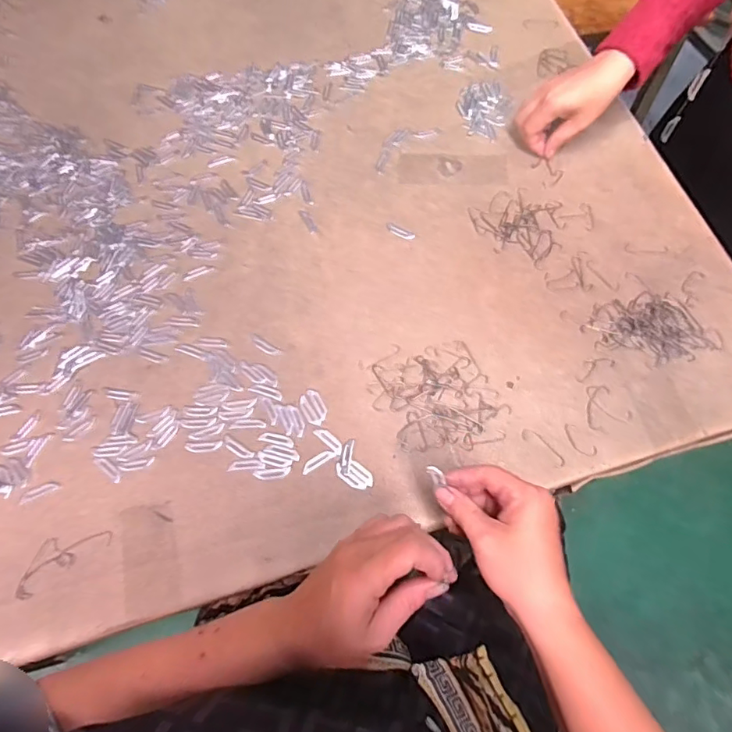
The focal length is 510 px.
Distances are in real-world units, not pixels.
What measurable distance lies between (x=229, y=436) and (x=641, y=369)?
16.42 inches

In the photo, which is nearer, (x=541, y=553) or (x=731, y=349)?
(x=541, y=553)

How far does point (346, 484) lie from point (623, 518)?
1.03m

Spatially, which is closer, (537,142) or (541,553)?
(541,553)

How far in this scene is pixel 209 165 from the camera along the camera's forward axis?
25.11 inches

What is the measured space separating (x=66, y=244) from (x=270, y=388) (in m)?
0.30

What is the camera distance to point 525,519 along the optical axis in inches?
13.65

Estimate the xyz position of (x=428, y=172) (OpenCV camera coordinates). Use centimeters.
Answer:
(7.6, -23.6, 62.4)

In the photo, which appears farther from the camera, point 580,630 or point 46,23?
point 46,23

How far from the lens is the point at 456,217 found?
0.60 metres

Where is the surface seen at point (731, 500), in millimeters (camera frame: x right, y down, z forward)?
(868, 320, 1213)

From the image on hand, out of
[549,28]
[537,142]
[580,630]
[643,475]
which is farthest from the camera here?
[643,475]

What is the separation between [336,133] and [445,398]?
37.5 cm

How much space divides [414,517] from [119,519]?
27.2cm

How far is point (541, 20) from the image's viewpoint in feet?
2.34

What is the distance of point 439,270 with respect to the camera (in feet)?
1.88

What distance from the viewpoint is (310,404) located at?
1.686 feet

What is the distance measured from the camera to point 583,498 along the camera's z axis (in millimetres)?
1254

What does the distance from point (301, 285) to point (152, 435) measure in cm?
21.7

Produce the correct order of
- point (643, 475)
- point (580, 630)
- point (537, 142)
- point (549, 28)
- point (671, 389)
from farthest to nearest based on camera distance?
point (643, 475) → point (549, 28) → point (537, 142) → point (671, 389) → point (580, 630)

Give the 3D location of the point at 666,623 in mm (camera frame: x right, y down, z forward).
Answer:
(702, 602, 1193)

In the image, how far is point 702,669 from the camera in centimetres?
116.7

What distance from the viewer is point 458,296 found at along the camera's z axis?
560 mm
